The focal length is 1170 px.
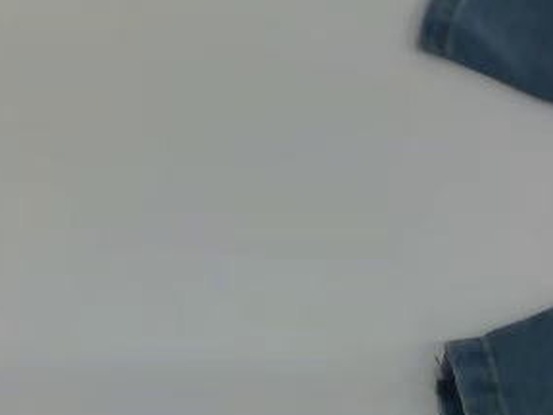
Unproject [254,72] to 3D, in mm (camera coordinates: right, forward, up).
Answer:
(-11, 607, 68)

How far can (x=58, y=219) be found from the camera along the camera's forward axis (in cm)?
54.2

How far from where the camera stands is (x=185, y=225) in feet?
1.778

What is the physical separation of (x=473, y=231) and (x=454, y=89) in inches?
3.61

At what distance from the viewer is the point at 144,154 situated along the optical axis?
1.868ft

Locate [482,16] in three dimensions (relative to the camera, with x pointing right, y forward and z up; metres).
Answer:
(0.108, 0.631, 0.099)

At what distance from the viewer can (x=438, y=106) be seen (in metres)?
0.595

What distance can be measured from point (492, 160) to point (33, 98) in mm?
227

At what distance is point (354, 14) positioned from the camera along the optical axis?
637mm

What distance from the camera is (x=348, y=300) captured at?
51.7 centimetres

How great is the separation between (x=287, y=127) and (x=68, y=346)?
16.0cm

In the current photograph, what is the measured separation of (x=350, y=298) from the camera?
0.517 metres

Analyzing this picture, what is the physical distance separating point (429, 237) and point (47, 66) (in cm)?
21.5

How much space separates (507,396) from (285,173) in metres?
0.158

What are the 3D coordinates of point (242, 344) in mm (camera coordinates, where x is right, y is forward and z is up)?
(-14, 500, -59)

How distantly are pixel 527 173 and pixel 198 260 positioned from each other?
164mm

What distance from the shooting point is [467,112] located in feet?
1.943

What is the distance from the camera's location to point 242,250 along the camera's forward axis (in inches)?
21.01
